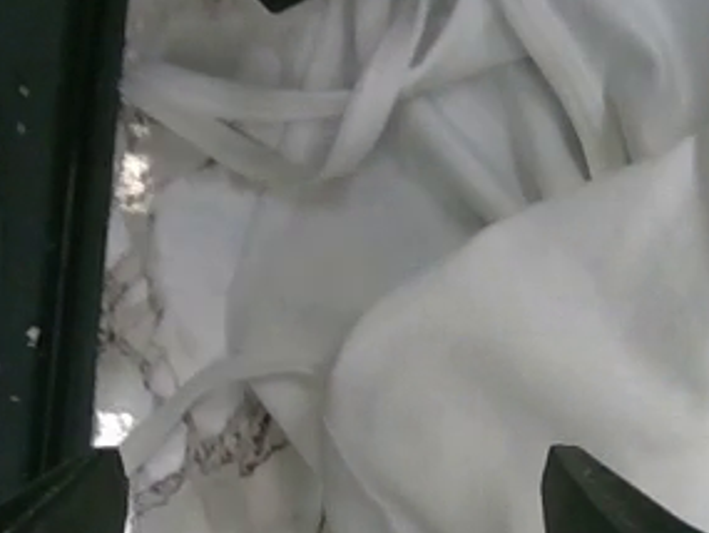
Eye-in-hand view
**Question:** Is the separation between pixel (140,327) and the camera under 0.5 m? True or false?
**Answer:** True.

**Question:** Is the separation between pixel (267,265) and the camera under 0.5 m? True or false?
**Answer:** True.

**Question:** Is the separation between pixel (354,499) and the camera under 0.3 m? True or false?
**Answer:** True.

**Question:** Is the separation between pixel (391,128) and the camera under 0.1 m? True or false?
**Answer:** False.

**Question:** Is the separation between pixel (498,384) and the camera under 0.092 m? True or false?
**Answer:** False.

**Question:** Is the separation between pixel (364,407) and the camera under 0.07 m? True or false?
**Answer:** False.

